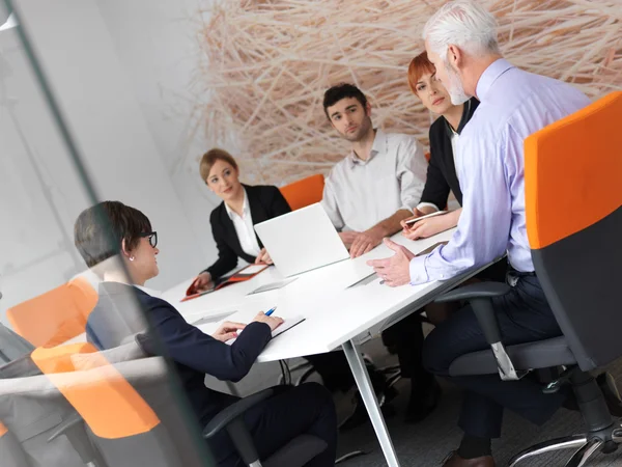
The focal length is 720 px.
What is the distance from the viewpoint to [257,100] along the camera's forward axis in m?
5.79

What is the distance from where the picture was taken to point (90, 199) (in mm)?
582

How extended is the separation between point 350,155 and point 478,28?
5.67ft

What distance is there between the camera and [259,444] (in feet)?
6.43

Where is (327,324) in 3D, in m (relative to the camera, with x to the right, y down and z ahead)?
(0.04, 0.25, 2.01)

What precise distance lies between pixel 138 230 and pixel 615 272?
1.24 m

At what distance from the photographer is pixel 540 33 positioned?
4250 millimetres

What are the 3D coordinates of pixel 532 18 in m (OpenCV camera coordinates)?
(1.31, -1.27, 4.25)

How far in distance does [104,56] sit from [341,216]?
11.9 feet

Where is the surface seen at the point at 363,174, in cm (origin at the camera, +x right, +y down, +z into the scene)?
(27, -30, 371)

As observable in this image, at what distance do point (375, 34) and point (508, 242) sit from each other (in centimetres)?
318

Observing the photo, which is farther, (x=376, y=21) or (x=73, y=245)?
(x=376, y=21)

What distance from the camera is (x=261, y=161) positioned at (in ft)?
19.5

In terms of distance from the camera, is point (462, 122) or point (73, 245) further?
point (462, 122)

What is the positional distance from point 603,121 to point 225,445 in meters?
1.25

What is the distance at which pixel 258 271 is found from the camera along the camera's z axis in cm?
339

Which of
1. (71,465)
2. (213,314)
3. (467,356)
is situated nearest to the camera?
(71,465)

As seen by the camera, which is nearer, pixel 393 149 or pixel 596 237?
pixel 596 237

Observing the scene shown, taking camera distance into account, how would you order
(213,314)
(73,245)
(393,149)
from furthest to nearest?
1. (393,149)
2. (213,314)
3. (73,245)

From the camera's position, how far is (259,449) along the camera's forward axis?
1.96 meters

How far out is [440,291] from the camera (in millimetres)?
2148

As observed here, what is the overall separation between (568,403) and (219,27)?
4445 millimetres

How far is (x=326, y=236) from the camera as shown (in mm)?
2867
